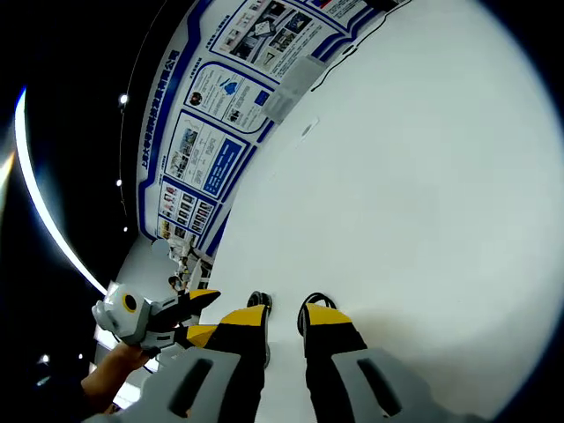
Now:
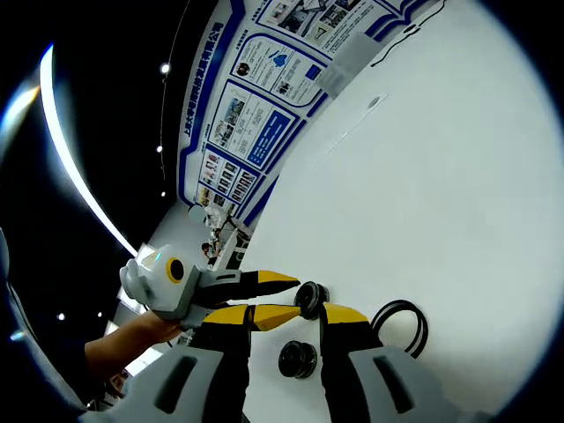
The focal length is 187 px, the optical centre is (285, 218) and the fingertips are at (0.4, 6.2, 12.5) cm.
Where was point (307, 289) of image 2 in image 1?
[254, 298]
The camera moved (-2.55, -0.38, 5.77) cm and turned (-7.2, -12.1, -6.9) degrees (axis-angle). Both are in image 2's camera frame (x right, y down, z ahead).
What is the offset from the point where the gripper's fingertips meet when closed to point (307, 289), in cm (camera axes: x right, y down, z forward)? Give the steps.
In image 1: (254, 298)
Lens distortion: too large to triangulate
Depth: about 19.4 cm
Right of the camera: about 2.4 cm
Down from the camera: about 7.8 cm
From the fingertips = (right, down, depth) - fingertips = (2.4, 7.8, 19.4) - (0.4, 6.2, 12.5) = (2.0, 1.6, 6.9) cm
If I closed now, would that point be between the fingertips? no
